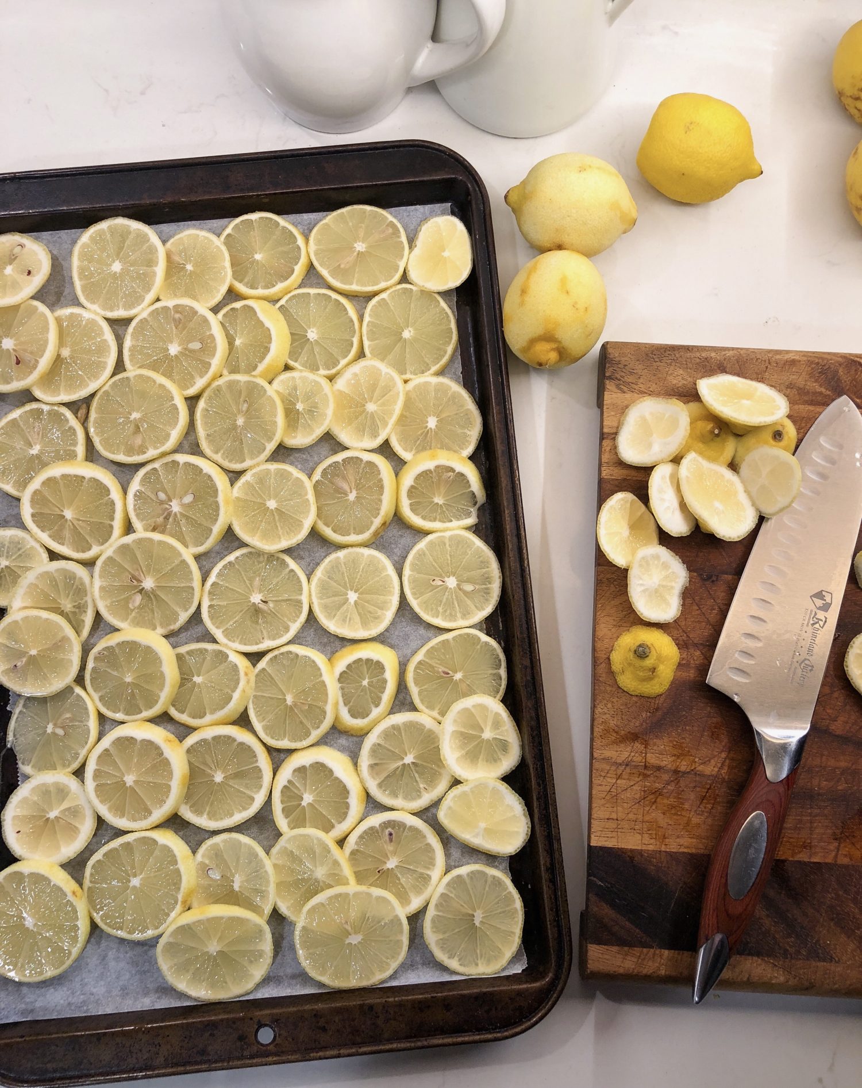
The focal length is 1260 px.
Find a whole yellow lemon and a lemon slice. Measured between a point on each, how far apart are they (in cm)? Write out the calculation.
Whole yellow lemon: pixel (573, 205), depth ≈ 69.8 cm
Lemon slice: pixel (139, 884), depth ≈ 66.1 cm
Offset across the image ≈ 43.5 cm
Depth offset = 69.8 - 66.1 = 3.7 cm
Straight-line distance = sqrt(offset across the image^2 + depth offset^2) = sqrt(43.5^2 + 3.7^2) = 43.7 cm
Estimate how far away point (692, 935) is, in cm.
66.1
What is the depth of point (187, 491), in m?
0.70
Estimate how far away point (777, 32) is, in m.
0.78
